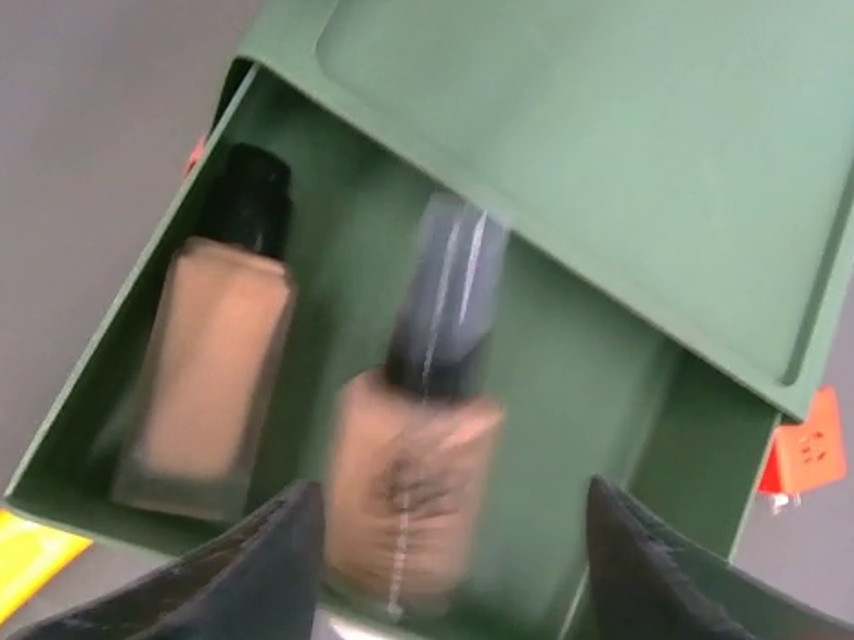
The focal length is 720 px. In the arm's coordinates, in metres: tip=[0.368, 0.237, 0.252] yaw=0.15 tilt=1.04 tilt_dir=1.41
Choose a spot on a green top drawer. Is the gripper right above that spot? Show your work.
Green top drawer: at (670, 117)
Where the gripper would land: (400, 489)
Offset right in the image ≈ 0.071 m
Offset up in the image ≈ 0.104 m
Image right, in the arm's axes = (cos(yaw), sin(yaw)) = (cos(0.15), sin(0.15)) = (0.989, 0.149)
Image up, in the arm's axes = (-sin(yaw), cos(yaw)) = (-0.149, 0.989)
Move = offset right * image right + offset up * image up = 0.071 * (0.989, 0.149) + 0.104 * (-0.149, 0.989) = (0.055, 0.113) m
Target = tip + move = (0.368, 0.237) + (0.055, 0.113) = (0.423, 0.350) m
Distance to move = sqrt(0.055^2 + 0.113^2) = 0.126 m
Lined up (within 0.02 m)? 0.126 >= 0.02, so no
